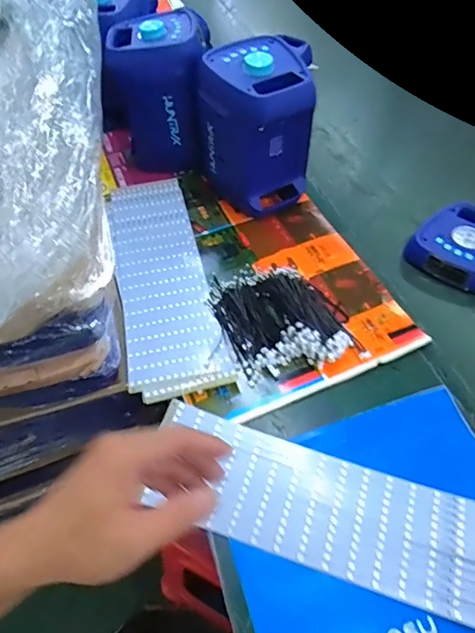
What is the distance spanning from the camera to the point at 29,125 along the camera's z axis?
1.554 ft

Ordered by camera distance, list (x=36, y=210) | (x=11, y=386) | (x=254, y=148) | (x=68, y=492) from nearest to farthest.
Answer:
1. (x=68, y=492)
2. (x=36, y=210)
3. (x=11, y=386)
4. (x=254, y=148)

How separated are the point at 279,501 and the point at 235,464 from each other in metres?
0.069

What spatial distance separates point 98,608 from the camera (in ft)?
3.467

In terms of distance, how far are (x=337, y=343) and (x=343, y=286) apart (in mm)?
140

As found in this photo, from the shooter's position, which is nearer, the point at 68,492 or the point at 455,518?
the point at 68,492

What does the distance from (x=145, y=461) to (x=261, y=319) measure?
1.502 feet

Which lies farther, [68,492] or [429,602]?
[429,602]

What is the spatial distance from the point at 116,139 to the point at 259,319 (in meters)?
0.545

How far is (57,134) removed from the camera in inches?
18.74

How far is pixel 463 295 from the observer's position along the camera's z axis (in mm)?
748

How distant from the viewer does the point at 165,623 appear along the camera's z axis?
105.0 centimetres

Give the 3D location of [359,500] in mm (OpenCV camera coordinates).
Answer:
(146, 221, 559)

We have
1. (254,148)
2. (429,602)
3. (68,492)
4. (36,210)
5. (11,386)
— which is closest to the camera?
(68,492)

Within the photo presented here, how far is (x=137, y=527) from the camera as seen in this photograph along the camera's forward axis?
10.52 inches

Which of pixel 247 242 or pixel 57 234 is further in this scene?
pixel 247 242

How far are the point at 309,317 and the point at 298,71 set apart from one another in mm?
365

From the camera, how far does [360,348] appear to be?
68.0cm

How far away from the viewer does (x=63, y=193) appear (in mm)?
469

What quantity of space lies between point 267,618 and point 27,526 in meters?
0.338

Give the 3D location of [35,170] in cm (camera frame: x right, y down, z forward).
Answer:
(-19.7, -14.2, 45.5)

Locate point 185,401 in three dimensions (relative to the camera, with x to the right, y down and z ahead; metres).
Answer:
(-0.070, 0.114, 0.622)

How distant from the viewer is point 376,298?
0.738 m
